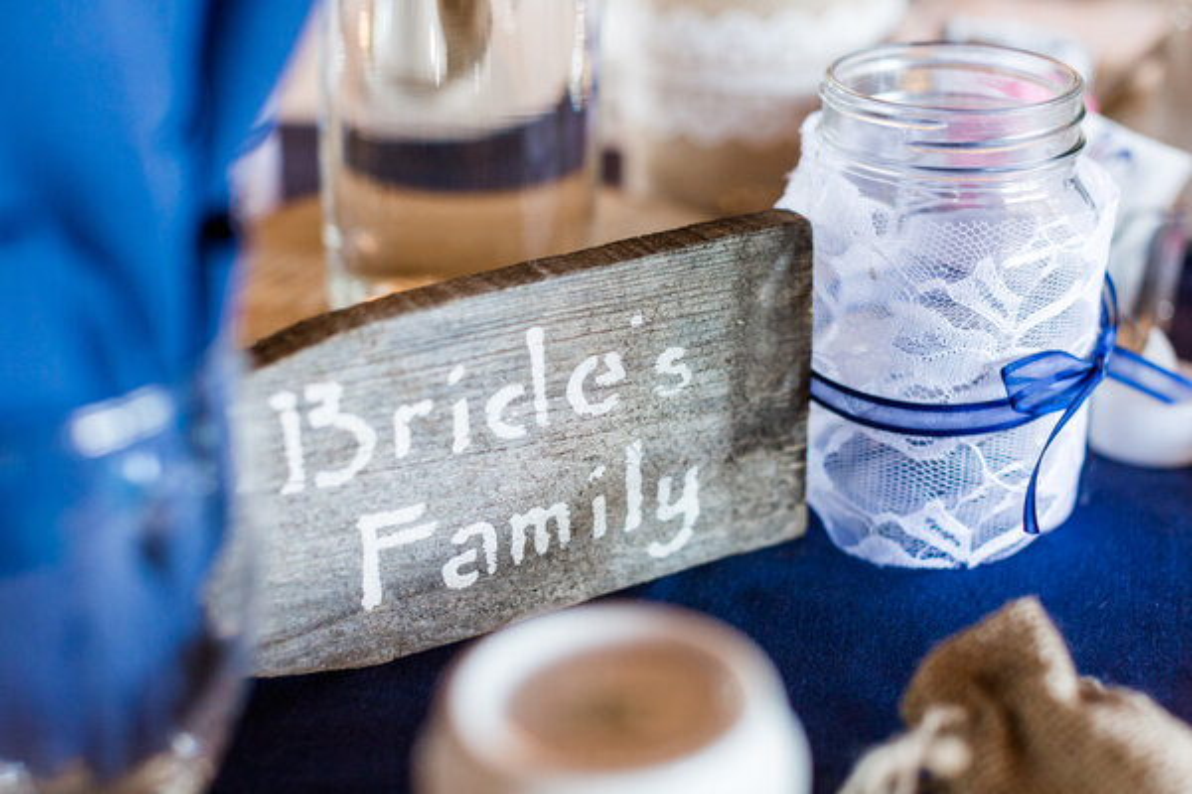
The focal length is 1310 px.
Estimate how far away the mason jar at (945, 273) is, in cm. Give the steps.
Edge pixels: (945, 42), (945, 569)
Physical span ≈ 17.5 cm
Apparent span = 569 - 42 = 527 px
Depth = focal length · physical span / apparent span = 1310 · 17.5 / 527 = 43.5 cm
